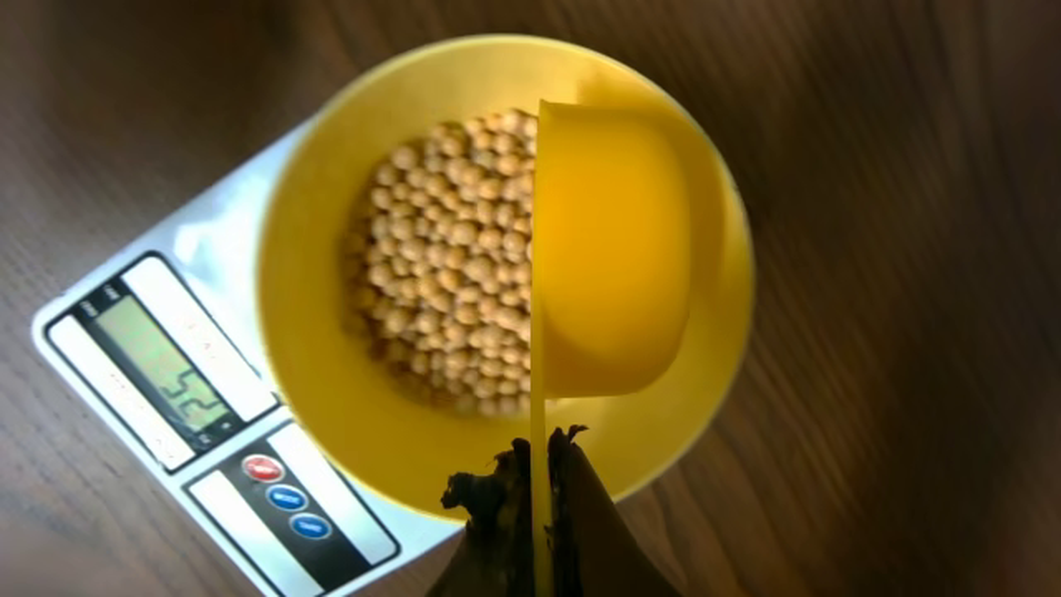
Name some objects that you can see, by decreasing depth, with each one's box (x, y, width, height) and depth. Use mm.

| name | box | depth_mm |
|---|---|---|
| white digital kitchen scale | [31, 128, 428, 469] | 184 |
| yellow bowl | [257, 35, 496, 486] | 150 |

